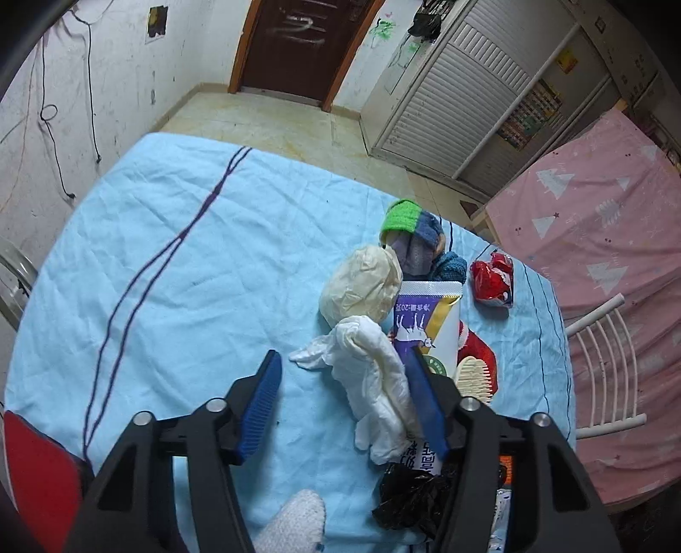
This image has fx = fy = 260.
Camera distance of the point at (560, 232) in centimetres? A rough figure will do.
100
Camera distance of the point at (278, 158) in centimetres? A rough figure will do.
21
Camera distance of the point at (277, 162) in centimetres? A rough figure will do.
21
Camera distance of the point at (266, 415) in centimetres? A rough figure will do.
9
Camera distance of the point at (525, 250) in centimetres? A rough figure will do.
120
